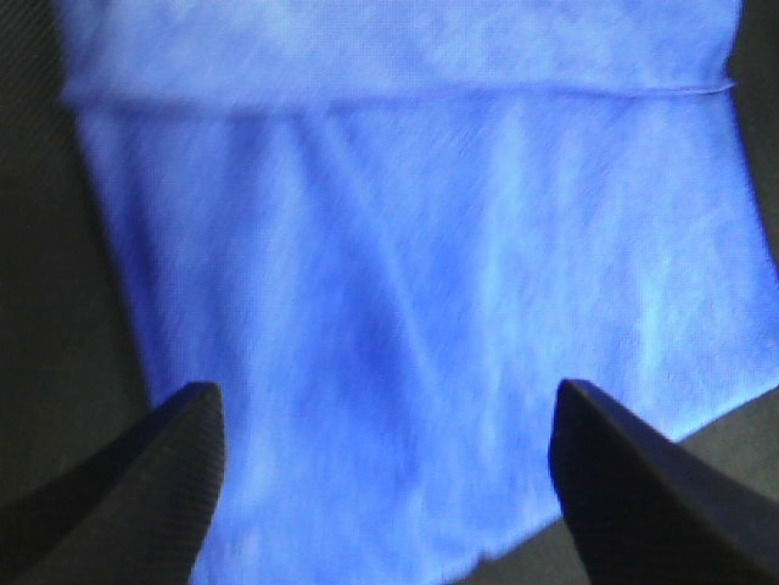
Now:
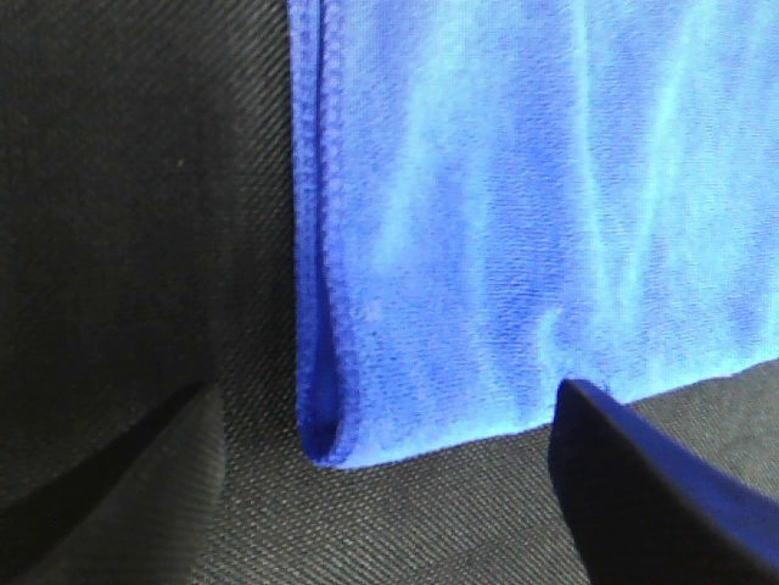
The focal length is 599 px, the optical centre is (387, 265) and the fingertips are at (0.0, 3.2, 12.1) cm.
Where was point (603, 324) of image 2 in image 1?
[468, 489]
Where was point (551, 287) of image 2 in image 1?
[413, 471]
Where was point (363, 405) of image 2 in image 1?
out of view
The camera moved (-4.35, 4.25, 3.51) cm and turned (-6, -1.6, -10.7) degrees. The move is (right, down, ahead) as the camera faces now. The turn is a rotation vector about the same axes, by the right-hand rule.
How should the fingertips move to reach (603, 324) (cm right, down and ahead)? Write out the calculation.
Same point in image 1: (468, 489)
Lens distortion: small
Without the rotation = (468, 489) rotated by (6, 1.6, 10.7) degrees = (446, 433)
Disparity in x = 446 - 603 = -157 px
Pixels from centre = 446 - 387 = 59 px
Depth = (focal length * move right - pixels from centre * move ahead) / disparity = (599 * (-4.35) - 59 * 3.51) / (-157) = (-2605.65 - 207.09) / (-157) = -2812.74 / (-157) = 17.9 cm
Right of the camera = (x - centre x) * depth / focal length = (603 - 387) * 17.9 / 599 = 6.5 cm
Down from the camera = (y - centre y) * depth / focal length = (324 - 265) * 17.9 / 599 = 1.8 cm
From the fingertips = (right, down, depth) - fingertips = (6.5, 1.8, 17.9) - (0.0, 3.2, 12.1) = (6.5, -1.4, 5.8) cm
Would the fingertips close on that exact spot? no
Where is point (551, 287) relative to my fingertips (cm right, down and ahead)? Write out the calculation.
Same point in image 1: (413, 471)
Lens distortion: small
Without the rotation = (413, 471) rotated by (6, 1.6, 10.7) degrees = (397, 406)
Disparity in x = 397 - 551 = -154 px
Pixels from centre = 397 - 387 = 10 px
Depth = (focal length * move right - pixels from centre * move ahead) / disparity = (599 * (-4.35) - 10 * 3.51) / (-154) = (-2605.65 - 35.1) / (-154) = -2640.75 / (-154) = 17.1 cm
Right of the camera = (x - centre x) * depth / focal length = (551 - 387) * 17.1 / 599 = 4.7 cm
Down from the camera = (y - centre y) * depth / focal length = (287 - 265) * 17.1 / 599 = 0.6 cm
From the fingertips = (right, down, depth) - fingertips = (4.7, 0.6, 17.1) - (0.0, 3.2, 12.1) = (4.7, -2.6, 5.0) cm
Would the fingertips close on that exact spot? no
